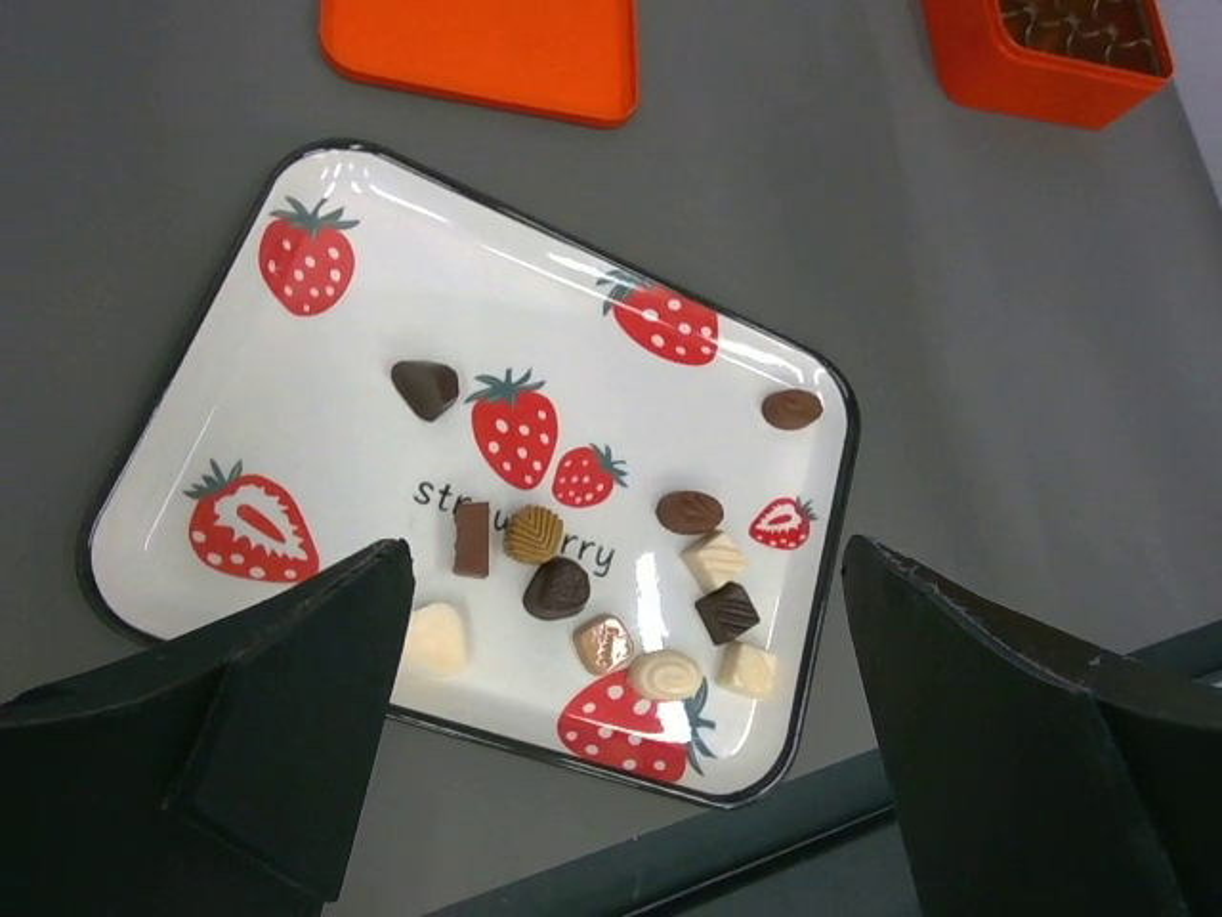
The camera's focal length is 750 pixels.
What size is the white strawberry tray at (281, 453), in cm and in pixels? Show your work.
True size ≈ 35.4 cm
Edge pixels: (176, 365), (830, 575)
Size in the image = √((830 - 176)² + (575 - 365)²) = 687 px
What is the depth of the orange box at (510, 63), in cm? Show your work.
True size ≈ 18.4 cm
Edge pixels: (333, 63), (636, 63)
Size in the image = 636 - 333 = 303 px
Depth = focal length · true size / size in the image = 750 · 18.4 / 303 = 45.5 cm
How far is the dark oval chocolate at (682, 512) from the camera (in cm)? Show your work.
True size ≈ 3.7 cm
Edge pixels: (655, 512), (722, 512)
Size in the image = 722 - 655 = 67 px
Depth = focal length · true size / size in the image = 750 · 3.7 / 67 = 41.4 cm
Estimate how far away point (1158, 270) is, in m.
0.61
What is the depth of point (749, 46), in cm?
51.3
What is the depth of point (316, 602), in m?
0.11
